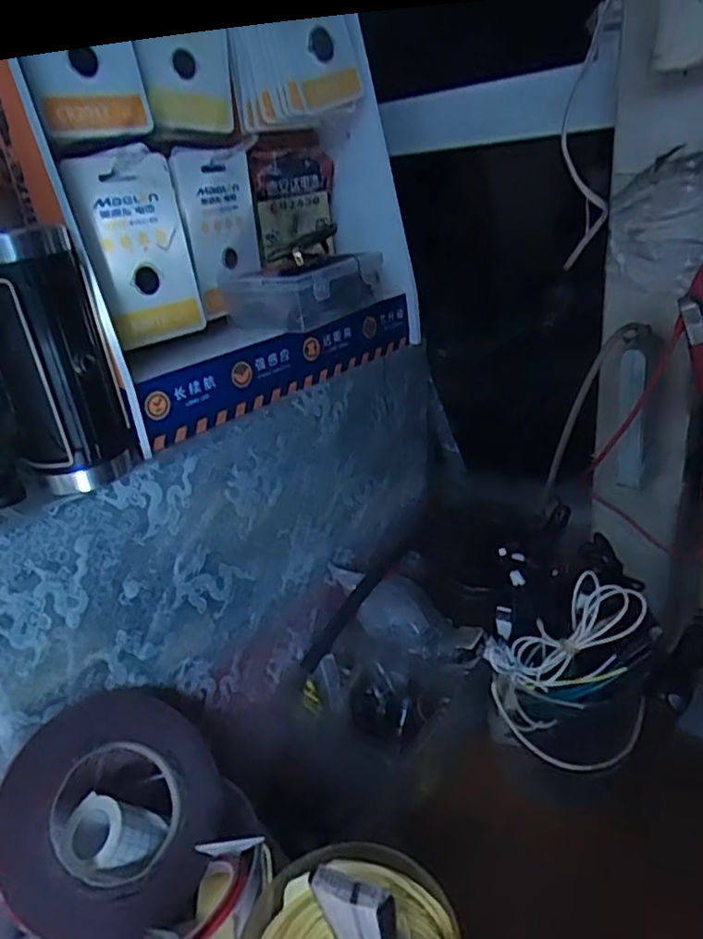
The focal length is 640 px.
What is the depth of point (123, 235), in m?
0.461
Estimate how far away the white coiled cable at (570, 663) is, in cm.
50.2
